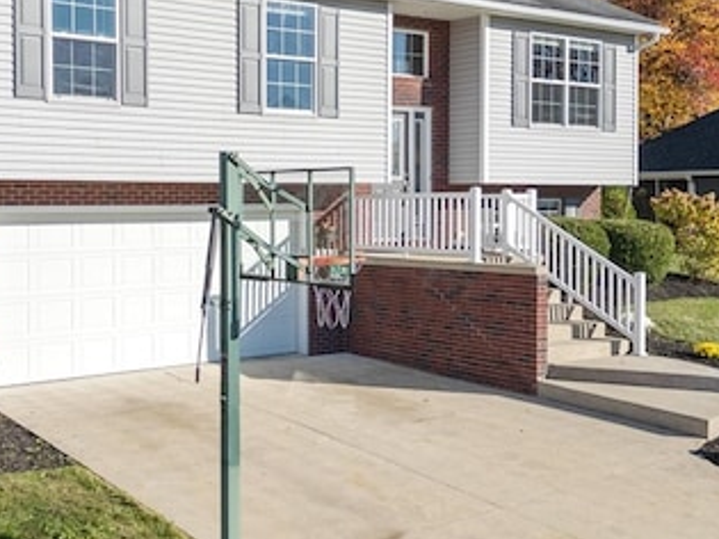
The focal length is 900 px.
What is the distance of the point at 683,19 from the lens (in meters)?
29.5

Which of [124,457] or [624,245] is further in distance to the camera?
[624,245]

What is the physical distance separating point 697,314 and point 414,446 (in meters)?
7.03

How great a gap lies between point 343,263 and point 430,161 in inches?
359

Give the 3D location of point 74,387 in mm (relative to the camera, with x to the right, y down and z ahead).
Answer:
(-3531, 1462, 10930)

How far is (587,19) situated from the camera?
16.2 metres

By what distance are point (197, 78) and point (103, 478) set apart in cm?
580

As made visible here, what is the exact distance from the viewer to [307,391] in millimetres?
11268

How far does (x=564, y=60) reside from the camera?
16393 millimetres

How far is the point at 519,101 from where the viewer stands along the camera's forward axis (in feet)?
51.7

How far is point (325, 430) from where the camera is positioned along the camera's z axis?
9.51 meters

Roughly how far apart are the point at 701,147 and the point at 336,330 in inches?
697

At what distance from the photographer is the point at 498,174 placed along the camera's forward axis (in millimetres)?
15772

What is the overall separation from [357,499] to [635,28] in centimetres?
1232

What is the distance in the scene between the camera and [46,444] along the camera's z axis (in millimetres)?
8512

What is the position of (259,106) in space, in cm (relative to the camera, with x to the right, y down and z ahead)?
(-137, -223, 1217)

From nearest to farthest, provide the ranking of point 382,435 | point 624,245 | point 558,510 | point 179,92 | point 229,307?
point 229,307
point 558,510
point 382,435
point 179,92
point 624,245

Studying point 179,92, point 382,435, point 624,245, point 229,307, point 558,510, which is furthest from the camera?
point 624,245

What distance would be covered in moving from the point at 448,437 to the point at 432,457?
0.73 meters

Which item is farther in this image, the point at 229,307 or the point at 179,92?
the point at 179,92

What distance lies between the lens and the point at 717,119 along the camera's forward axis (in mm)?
28255

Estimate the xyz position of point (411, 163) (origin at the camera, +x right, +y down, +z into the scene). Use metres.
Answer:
(0.88, -1.85, 15.86)
